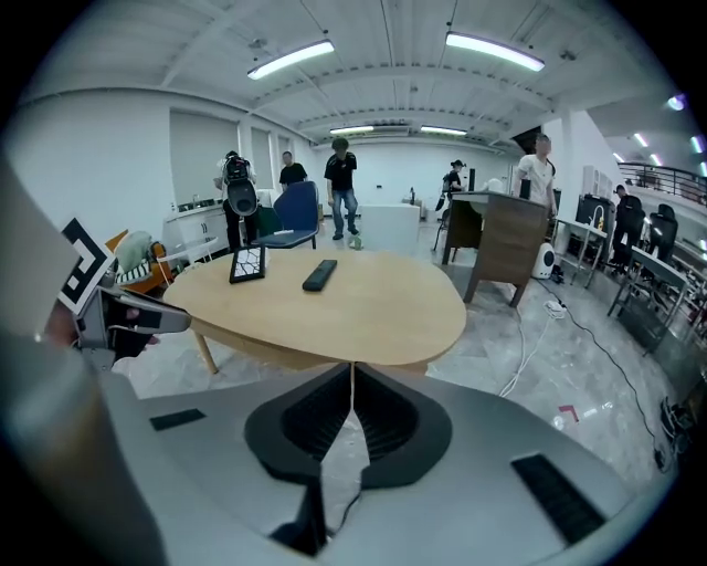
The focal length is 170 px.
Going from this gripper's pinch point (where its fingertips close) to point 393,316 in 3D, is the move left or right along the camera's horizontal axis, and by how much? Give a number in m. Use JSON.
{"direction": "right", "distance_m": 0.086}

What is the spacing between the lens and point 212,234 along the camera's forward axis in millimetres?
1893

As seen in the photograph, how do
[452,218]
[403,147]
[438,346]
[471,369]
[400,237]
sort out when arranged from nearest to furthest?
[438,346]
[471,369]
[452,218]
[400,237]
[403,147]

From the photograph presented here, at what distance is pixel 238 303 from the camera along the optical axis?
35.8cm

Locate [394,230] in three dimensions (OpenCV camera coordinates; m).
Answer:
(0.541, -0.640, 2.062)

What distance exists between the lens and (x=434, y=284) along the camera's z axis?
419 mm

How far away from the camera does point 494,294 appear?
1150 millimetres

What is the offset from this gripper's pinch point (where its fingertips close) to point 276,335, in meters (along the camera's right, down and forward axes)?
(-0.128, 0.045, 0.165)

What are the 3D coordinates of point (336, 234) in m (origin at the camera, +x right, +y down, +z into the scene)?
(-0.291, -0.792, 2.847)

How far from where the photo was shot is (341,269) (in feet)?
1.700

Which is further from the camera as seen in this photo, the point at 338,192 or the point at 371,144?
the point at 371,144

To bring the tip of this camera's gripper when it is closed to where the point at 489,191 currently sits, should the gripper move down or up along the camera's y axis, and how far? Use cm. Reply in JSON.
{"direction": "up", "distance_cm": 56.3}

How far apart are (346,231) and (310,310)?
329.6cm

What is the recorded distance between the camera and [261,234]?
2897mm

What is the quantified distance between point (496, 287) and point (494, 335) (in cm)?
72.4

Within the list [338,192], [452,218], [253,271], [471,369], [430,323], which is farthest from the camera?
[338,192]

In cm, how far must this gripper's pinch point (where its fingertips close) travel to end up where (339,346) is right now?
15.6

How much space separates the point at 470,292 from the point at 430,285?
0.899 meters

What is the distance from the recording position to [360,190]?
513.6 cm

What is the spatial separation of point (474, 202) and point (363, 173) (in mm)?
4823

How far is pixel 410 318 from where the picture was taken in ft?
1.001

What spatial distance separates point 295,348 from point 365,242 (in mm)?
2088

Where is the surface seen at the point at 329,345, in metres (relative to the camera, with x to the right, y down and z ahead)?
(-0.037, 0.105, 0.255)

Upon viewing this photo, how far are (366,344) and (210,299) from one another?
1.423 ft

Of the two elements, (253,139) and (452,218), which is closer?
(452,218)

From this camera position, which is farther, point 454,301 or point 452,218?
point 452,218

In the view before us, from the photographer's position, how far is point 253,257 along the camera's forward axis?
0.506 m
